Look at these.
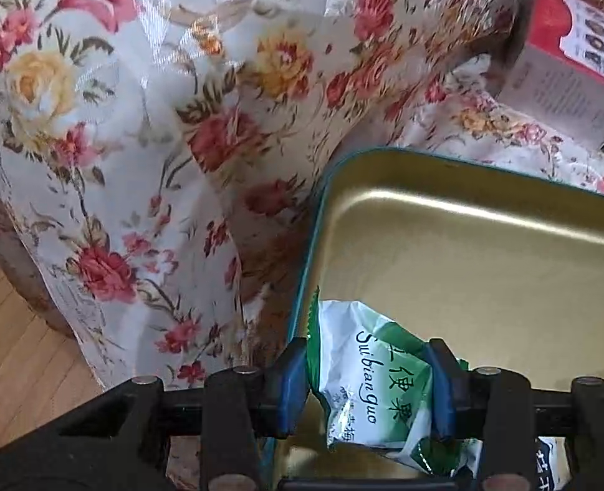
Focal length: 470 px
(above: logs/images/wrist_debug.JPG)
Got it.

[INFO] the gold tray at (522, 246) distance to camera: 24.8 cm
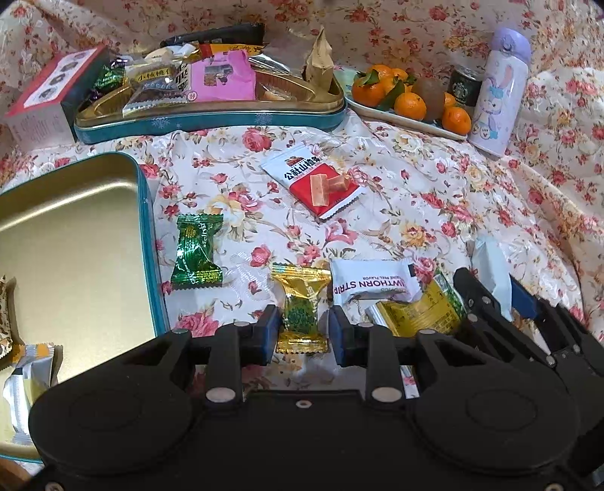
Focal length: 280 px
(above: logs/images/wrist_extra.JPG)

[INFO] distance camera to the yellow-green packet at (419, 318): 15.6 cm
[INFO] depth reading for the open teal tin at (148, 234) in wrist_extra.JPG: 15.0 cm
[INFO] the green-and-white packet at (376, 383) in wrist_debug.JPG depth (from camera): 13.1 cm
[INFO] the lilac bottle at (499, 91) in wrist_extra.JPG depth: 26.7 cm
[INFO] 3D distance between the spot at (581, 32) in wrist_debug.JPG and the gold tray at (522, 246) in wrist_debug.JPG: 20.6 cm
